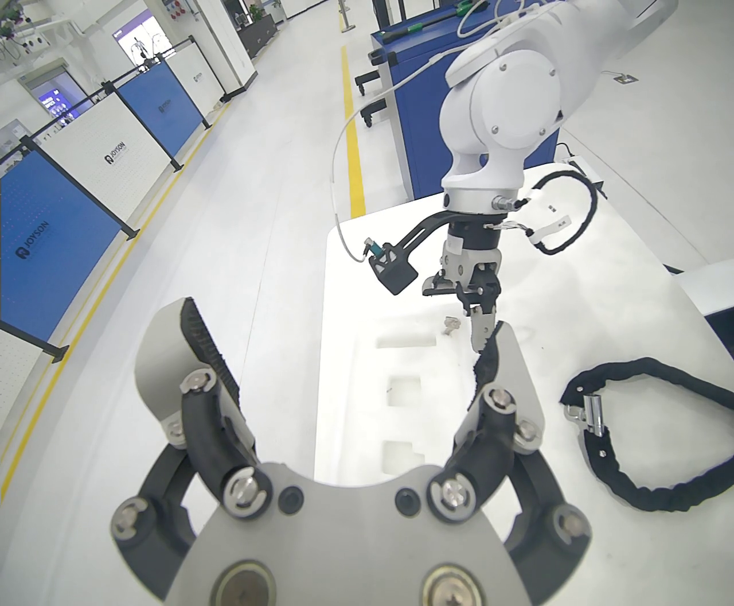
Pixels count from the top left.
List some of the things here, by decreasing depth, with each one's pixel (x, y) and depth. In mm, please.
- white barrier panel: [188, 63], 4076 mm
- blue barrier panel: [155, 94], 3465 mm
- white barrier panel: [106, 149], 2776 mm
- blue tool cabinet: [413, 111], 988 mm
- small metal part: [451, 323], 428 mm
- small metal part: [593, 408], 311 mm
- small metal part: [203, 379], 86 mm
- small metal part: [569, 523], 57 mm
- small metal part: [408, 502], 56 mm
- small metal part: [124, 519], 56 mm
- small metal part: [291, 500], 56 mm
- small metal part: [454, 500], 55 mm
- small metal part: [243, 497], 54 mm
- small metal part: [250, 583], 44 mm
- small metal part: [447, 585], 44 mm

